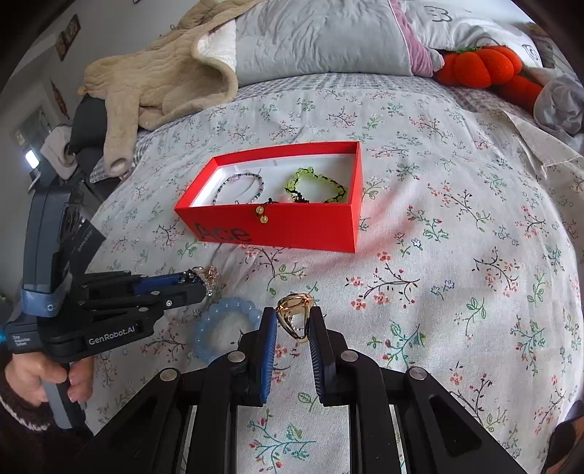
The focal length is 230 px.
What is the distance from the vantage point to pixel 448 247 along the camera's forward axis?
0.549 feet

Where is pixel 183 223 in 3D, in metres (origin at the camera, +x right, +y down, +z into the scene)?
(-0.148, -0.045, 0.277)

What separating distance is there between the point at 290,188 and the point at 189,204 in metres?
0.12

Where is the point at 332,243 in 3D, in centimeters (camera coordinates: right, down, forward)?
(3.3, -1.1, 18.5)

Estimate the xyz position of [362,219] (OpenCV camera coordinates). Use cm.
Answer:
(6.7, -3.6, 21.0)

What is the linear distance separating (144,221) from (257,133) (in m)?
0.27

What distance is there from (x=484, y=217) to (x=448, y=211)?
48 mm

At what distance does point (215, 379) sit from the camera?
6.3 centimetres

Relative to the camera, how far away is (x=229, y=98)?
1.450 ft

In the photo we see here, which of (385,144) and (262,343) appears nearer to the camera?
(262,343)

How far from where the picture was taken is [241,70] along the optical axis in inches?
21.70

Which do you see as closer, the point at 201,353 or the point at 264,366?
the point at 264,366

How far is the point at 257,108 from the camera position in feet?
1.33

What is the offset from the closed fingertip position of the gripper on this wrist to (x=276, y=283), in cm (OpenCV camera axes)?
(-1.5, -1.4, 5.6)

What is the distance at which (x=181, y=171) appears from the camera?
0.37 metres

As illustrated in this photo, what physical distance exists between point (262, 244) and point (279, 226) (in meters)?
0.04

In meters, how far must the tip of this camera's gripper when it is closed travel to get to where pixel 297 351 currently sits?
0.04

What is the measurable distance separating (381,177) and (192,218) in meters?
0.21

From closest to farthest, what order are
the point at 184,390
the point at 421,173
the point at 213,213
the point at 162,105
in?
1. the point at 184,390
2. the point at 213,213
3. the point at 421,173
4. the point at 162,105

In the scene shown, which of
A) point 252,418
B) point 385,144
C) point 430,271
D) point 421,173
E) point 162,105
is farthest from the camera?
point 162,105

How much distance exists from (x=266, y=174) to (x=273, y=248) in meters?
0.08

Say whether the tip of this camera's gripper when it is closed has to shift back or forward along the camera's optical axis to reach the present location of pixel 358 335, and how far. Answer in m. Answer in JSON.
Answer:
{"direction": "forward", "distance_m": 0.021}

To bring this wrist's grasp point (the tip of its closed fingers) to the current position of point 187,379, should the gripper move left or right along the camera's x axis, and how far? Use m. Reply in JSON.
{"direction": "left", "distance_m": 0.039}

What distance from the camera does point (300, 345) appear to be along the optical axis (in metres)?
0.16

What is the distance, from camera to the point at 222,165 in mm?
254

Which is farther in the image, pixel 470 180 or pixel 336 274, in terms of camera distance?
pixel 470 180

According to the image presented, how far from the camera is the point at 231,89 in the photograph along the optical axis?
0.44 metres
